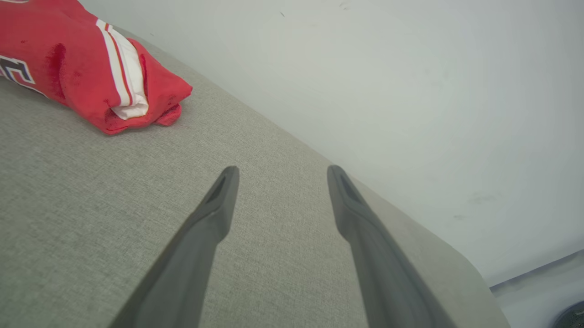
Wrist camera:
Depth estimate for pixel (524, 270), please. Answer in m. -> 0.890 m
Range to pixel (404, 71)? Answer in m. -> 0.547 m
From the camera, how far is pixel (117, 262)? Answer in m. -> 0.159 m
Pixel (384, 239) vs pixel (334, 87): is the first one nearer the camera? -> yes
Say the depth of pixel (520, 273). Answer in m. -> 0.896 m
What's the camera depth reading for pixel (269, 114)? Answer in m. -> 0.657 m
